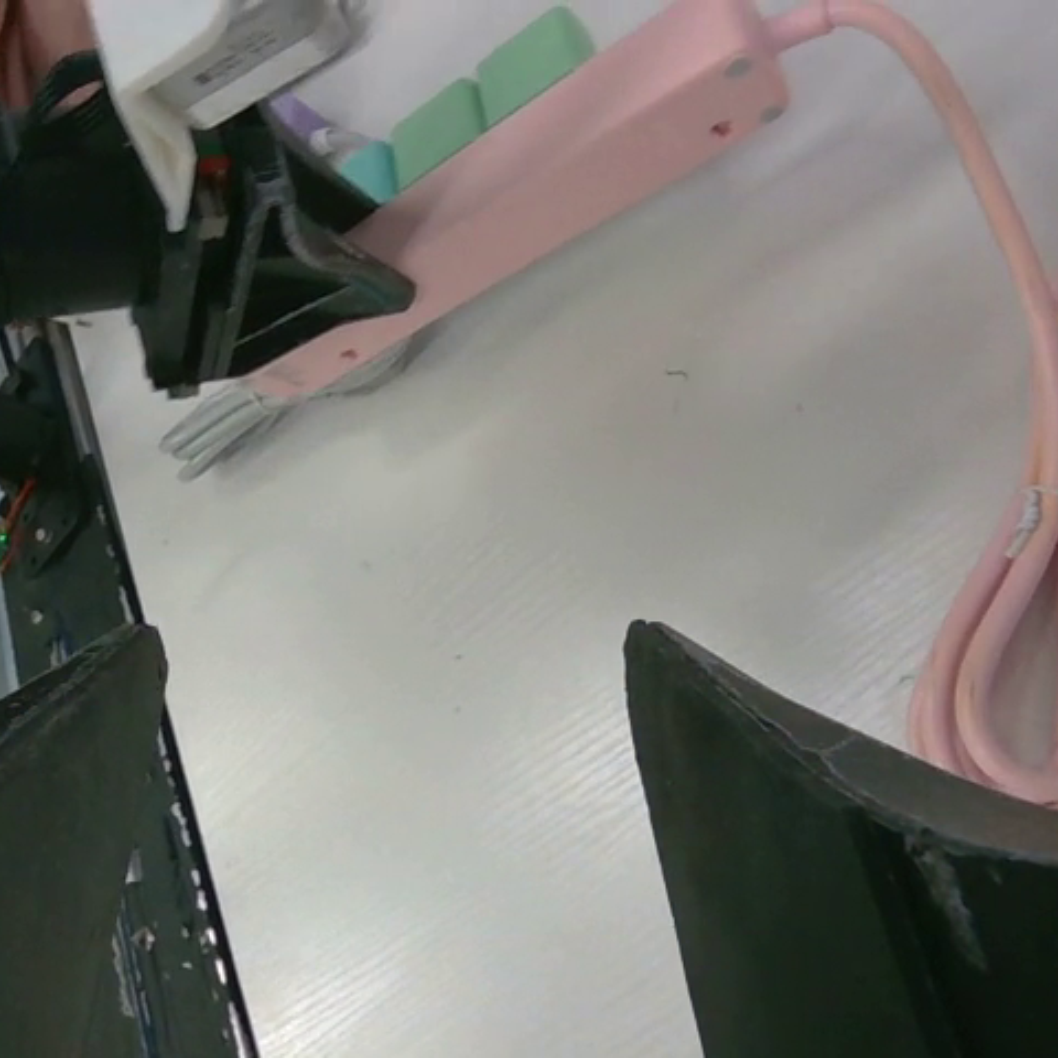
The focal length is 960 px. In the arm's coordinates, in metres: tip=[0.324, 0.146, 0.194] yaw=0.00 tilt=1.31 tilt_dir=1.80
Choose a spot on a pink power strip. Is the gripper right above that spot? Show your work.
Pink power strip: at (679, 89)
Where the gripper would land: (800, 749)
Gap right in the picture ≈ 0.019 m, ignoring height (the point only appears left of the landing spot because of the viewpoint)
Gap up in the picture ≈ 0.178 m
Picture right, in the arm's axes = (cos(yaw), sin(yaw)) = (cos(0.00), sin(0.00)) = (1.000, 0.000)
Picture up, in the arm's axes = (-sin(yaw), cos(yaw)) = (0.000, 1.000)
Move = gap right × picture right + gap up × picture up = 0.019 × (1.000, 0.000) + 0.178 × (0.000, 1.000) = (0.019, 0.178) m
New position = tip + move = (0.324, 0.146) + (0.019, 0.178) = (0.343, 0.324) m
Length of the move = √(0.019² + 0.178²) = 0.179 m
Lined up (within 0.02 m)? 0.179 ≥ 0.02, so no
